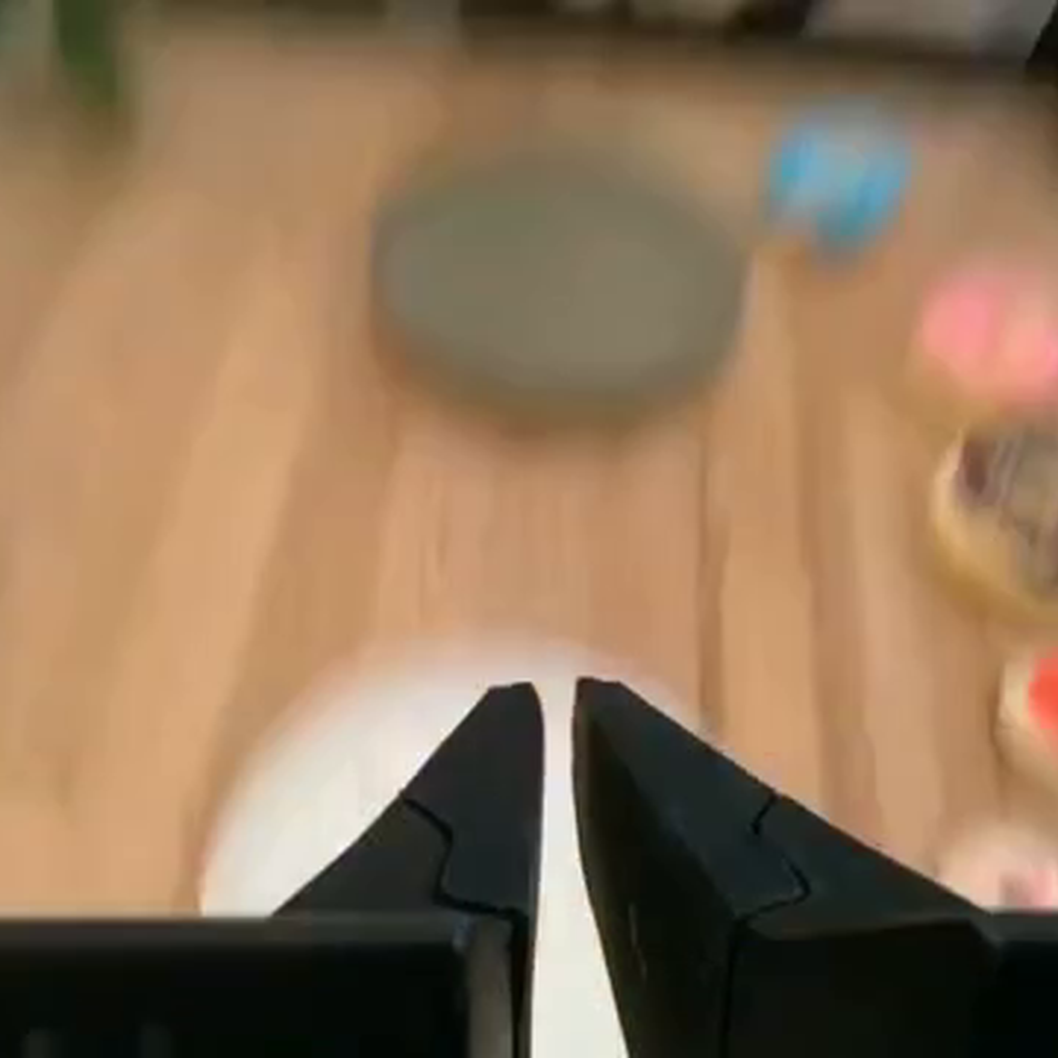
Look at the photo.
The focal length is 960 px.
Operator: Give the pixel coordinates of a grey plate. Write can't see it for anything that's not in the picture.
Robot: (556, 280)
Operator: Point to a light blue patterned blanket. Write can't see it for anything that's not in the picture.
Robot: can't see it
